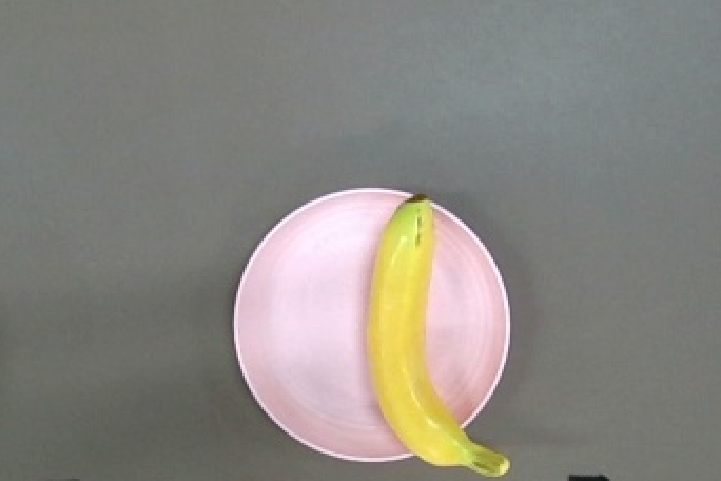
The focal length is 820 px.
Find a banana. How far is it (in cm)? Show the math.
Location: (414, 412)
Endpoints: (383, 232), (453, 464)
Span in the image = √((453 − 383)² + (464 − 232)²) = 242 px
True span ≈ 16.6 cm
Depth = focal length × true span / span in the image = 820 × 16.6 / 242 = 56.2 cm
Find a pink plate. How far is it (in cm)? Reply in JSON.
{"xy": [302, 296], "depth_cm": 60.2}
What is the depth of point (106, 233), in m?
0.610
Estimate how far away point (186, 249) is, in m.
0.609
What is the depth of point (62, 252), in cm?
61.2
